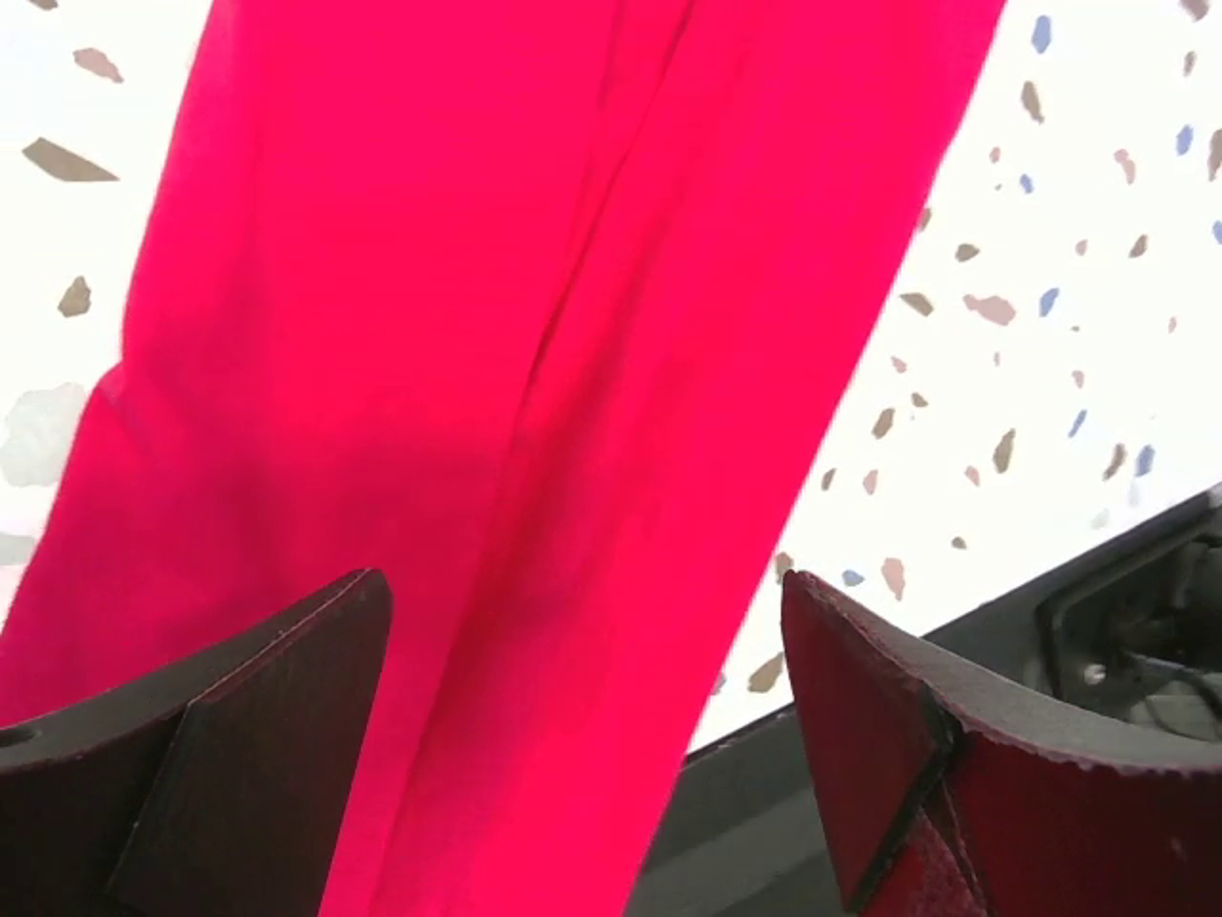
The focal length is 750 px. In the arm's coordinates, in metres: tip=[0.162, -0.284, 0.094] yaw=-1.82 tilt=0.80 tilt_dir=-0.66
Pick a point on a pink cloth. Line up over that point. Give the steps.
Pink cloth: pixel (510, 285)
Spot straight below the gripper: (493, 520)
Offset right in the image ≈ 0.006 m
Offset up in the image ≈ 0.066 m
Image right, in the arm's axes = (cos(yaw), sin(yaw)) = (cos(-1.82), sin(-1.82)) = (-0.247, -0.969)
Image up, in the arm's axes = (-sin(yaw), cos(yaw)) = (0.969, -0.247)
Move = offset right × image right + offset up × image up = 0.006 × (-0.247, -0.969) + 0.066 × (0.969, -0.247) = (0.062, -0.022) m
Target = tip + move = (0.162, -0.284) + (0.062, -0.022) = (0.224, -0.306) m
Length of the move = √(0.062² + (-0.022)²) = 0.066 m
Lined up before the move (within 0.02 m)? 0.066 ≥ 0.02, so no
